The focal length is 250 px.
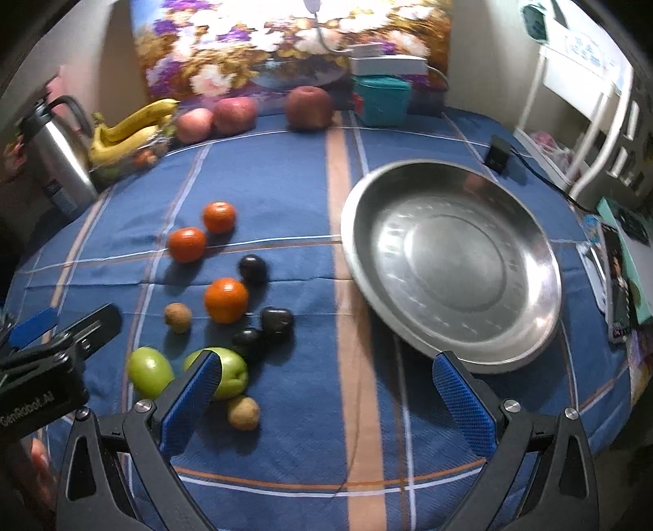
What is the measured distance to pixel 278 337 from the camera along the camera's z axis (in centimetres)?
18.2

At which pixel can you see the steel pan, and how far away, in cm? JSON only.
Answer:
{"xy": [453, 262], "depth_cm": 22.4}

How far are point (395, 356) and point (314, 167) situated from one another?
239 millimetres

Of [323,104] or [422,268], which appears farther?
[323,104]

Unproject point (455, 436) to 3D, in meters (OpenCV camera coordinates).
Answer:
(0.100, 0.120, 0.146)

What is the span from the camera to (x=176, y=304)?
188 millimetres

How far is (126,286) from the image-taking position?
0.219 m

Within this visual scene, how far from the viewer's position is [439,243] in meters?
0.234

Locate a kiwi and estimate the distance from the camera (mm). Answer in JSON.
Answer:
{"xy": [178, 317], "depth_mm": 182}

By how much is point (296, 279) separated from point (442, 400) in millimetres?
159

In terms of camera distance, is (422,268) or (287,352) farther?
(422,268)

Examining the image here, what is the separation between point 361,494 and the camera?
130 millimetres

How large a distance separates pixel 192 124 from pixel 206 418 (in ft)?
1.417

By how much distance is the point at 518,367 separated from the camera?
0.138 meters

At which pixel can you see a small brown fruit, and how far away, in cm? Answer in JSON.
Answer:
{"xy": [244, 413], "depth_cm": 14.8}

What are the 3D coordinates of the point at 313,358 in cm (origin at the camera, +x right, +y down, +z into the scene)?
(-0.9, 5.9, 18.4)

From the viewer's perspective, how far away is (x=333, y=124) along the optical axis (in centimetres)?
35.4

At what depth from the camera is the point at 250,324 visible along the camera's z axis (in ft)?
0.651

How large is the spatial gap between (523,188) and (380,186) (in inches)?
10.57

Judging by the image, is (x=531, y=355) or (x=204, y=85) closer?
(x=531, y=355)
